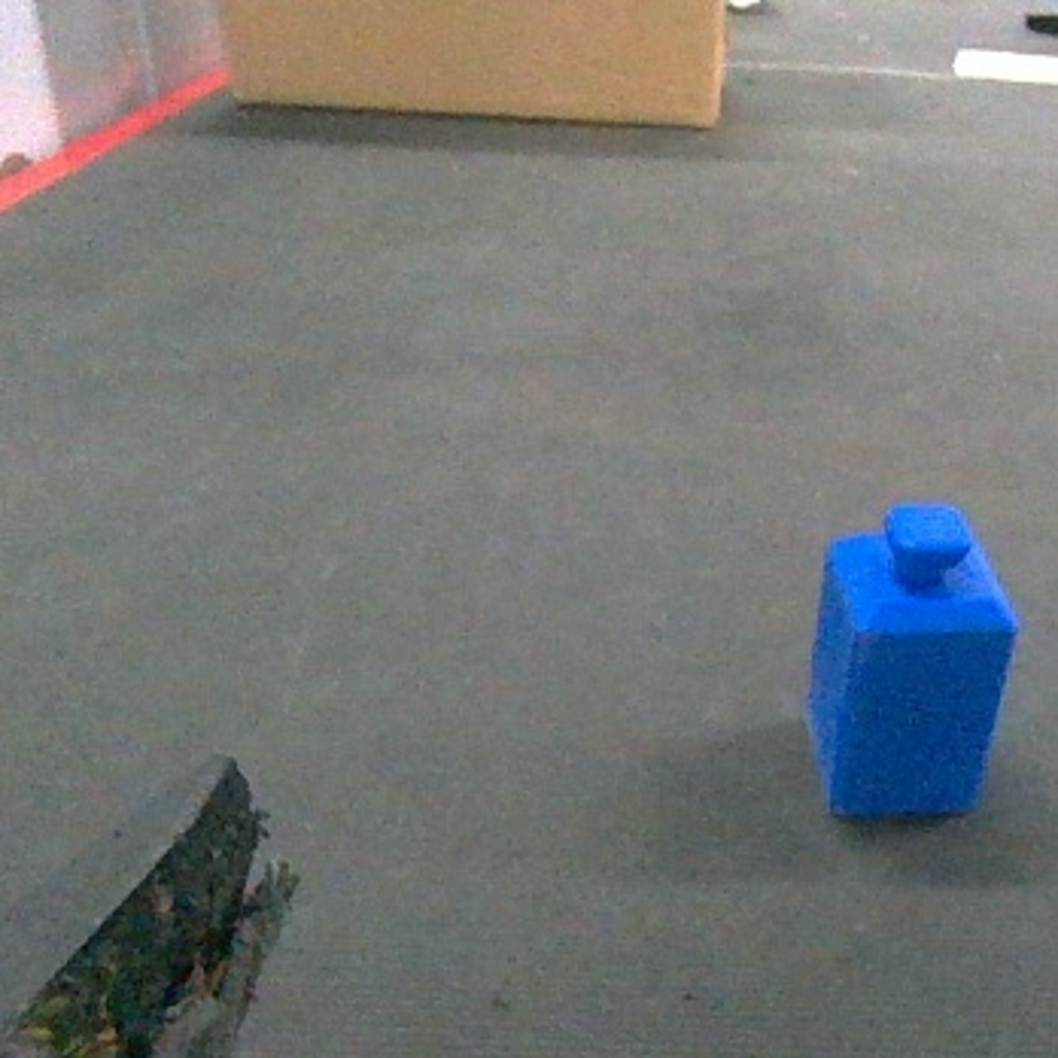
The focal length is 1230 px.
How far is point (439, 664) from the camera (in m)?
0.42
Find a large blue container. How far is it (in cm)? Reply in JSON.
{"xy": [916, 621], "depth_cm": 32.9}
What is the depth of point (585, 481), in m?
0.54
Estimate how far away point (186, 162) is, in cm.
97.9
